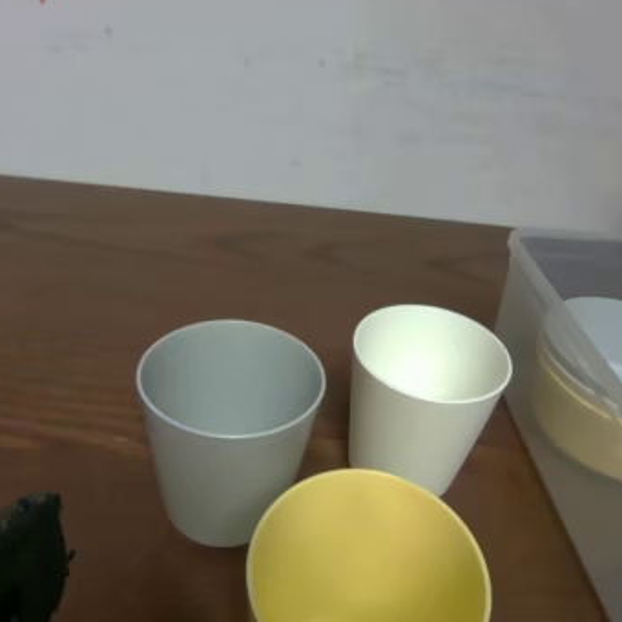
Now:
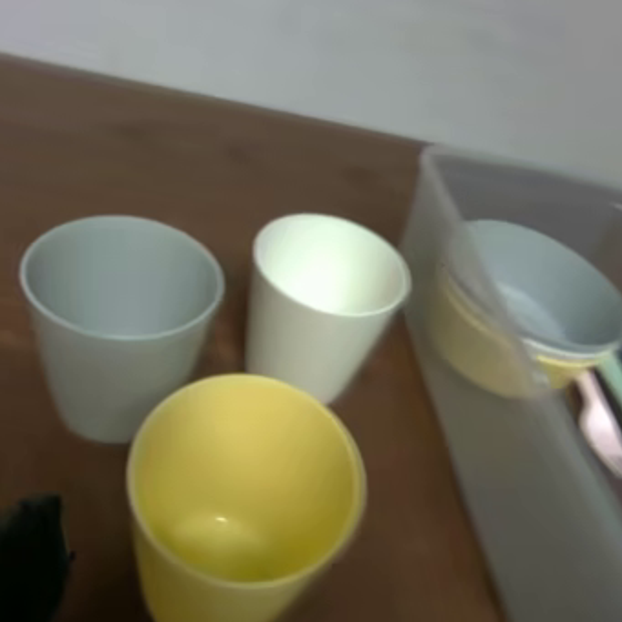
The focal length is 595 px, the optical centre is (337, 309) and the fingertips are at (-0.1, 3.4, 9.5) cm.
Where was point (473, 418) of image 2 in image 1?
[593, 508]
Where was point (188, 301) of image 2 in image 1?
[293, 398]
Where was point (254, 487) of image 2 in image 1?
[373, 591]
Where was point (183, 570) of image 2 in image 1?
out of view
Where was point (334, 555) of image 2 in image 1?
out of view
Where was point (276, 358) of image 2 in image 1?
[382, 451]
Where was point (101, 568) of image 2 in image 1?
out of view
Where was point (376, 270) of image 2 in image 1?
[476, 355]
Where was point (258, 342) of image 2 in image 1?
[362, 435]
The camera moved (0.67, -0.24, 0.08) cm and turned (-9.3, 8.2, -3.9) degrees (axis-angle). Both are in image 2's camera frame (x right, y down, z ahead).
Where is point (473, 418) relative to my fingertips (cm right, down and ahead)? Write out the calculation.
In image 1: (593, 508)
Lens distortion: small, but the point shifts too little to triangulate reliably
Estimated depth ~ 30.9 cm
Right of the camera = (x - centre x) * depth / focal length = (473 - 337) * 30.9 / 595 = 7.1 cm
Down from the camera = (y - centre y) * depth / focal length = (418 - 309) * 30.9 / 595 = 5.7 cm
Offset = (right, down, depth) - fingertips = (7.1, 5.7, 30.9) - (-0.1, 3.4, 9.5) = (7.2, 2.3, 21.4) cm
Between the fingers? no
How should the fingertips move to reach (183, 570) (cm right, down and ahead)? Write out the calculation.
In image 1: out of view, so can't triangulate
Estimated depth ~ 16.5 cm
Right of the camera = (x - centre x) * depth / focal length = (183 - 337) * 16.5 / 595 = -4.3 cm
Down from the camera = (y - centre y) * depth / focal length = (570 - 309) * 16.5 / 595 = 7.2 cm
Offset = (right, down, depth) - fingertips = (-4.3, 7.2, 16.5) - (-0.1, 3.4, 9.5) = (-4.2, 3.8, 7.0) cm
Between the fingers? no
